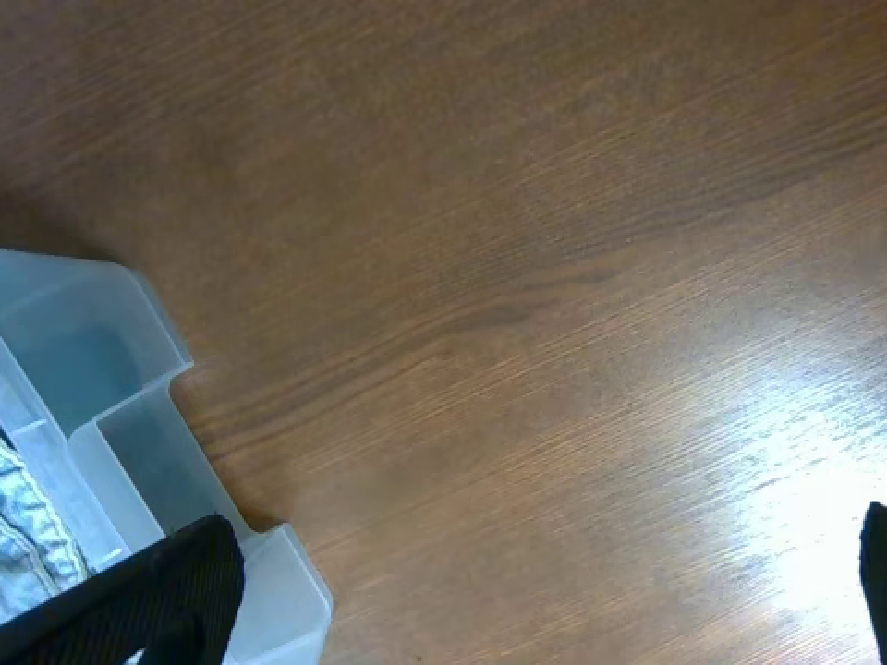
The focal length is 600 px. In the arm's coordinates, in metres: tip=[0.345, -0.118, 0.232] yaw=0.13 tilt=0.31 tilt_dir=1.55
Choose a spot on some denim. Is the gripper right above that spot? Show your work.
Denim: pixel (10, 556)
Going straight down, the gripper lands at: (506, 342)
Gap right in the image: about -0.200 m
Gap up in the image: about -0.074 m
Image right, in the arm's axes = (cos(yaw), sin(yaw)) = (cos(0.13), sin(0.13)) = (0.992, 0.130)
Image up, in the arm's axes = (-sin(yaw), cos(yaw)) = (-0.130, 0.992)
Move = gap right * image right + gap up * image up = -0.200 * (0.992, 0.130) + (-0.074) * (-0.130, 0.992) = (-0.189, -0.099) m
Target = tip + move = (0.345, -0.118) + (-0.189, -0.099) = (0.156, -0.217) m
Length of the move = sqrt((-0.189)^2 + (-0.099)^2) = 0.213 m
Lined up (within 0.02 m)? 0.213 >= 0.02, so no
